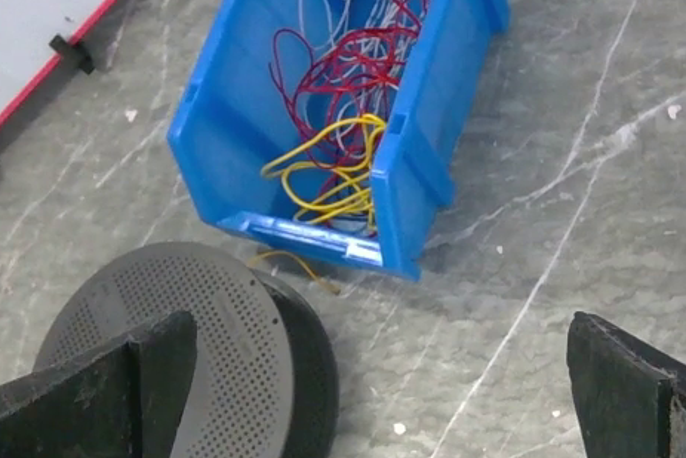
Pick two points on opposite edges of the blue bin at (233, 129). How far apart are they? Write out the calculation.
Physical size ≈ 17.5 cm
Edge pixels: (215, 19), (472, 101)
Size in the image = √((472 − 215)² + (101 − 19)²) = 270 px
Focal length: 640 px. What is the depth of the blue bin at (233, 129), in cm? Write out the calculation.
Distance = focal length × physical size ÷ size in the image = 640 × 17.5 ÷ 270 = 41.5 cm
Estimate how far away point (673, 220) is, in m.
0.391
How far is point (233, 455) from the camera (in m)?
0.367
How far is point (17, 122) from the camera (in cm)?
60.8
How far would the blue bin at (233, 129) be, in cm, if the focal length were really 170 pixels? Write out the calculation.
Distance = focal length × physical size ÷ size in the image = 170 × 17.5 ÷ 270 = 11.0 cm
